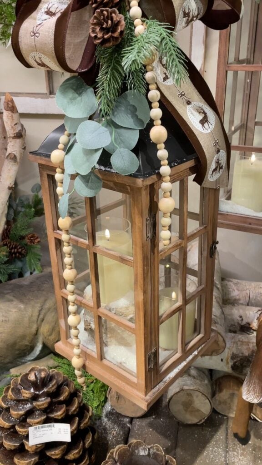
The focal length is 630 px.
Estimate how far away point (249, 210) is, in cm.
161.2
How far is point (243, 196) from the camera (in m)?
1.603
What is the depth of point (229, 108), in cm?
161.7
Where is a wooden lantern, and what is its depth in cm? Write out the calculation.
Position in the image: (136, 269)
Edge pixels: (141, 132), (146, 409)
Apparent span = √((146 − 141)² + (409 − 132)²) = 277 px
True span ≈ 55.6 cm
Distance = focal length × true span ÷ apparent span = 630 × 55.6 ÷ 277 = 126.5 cm
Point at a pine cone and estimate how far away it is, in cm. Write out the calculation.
Position in the image: (107, 27)
Edge pixels: (105, 46), (108, 7)
Apparent span = √((108 − 105)² + (46 − 7)²) = 39 px
True span ≈ 6.3 cm
Distance = focal length × true span ÷ apparent span = 630 × 6.3 ÷ 39 = 101.8 cm
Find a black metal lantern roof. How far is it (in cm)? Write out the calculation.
Position in the image: (141, 149)
Edge pixels: (32, 152), (192, 146)
Apparent span = √((192 − 32)² + (152 − 146)²) = 160 px
True span ≈ 29.4 cm
Distance = focal length × true span ÷ apparent span = 630 × 29.4 ÷ 160 = 115.8 cm
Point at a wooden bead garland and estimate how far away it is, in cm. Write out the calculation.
Position in the image: (69, 263)
Edge pixels: (66, 131), (84, 387)
Apparent span = √((84 − 66)² + (387 − 131)²) = 257 px
True span ≈ 50.3 cm
Distance = focal length × true span ÷ apparent span = 630 × 50.3 ÷ 257 = 123.3 cm
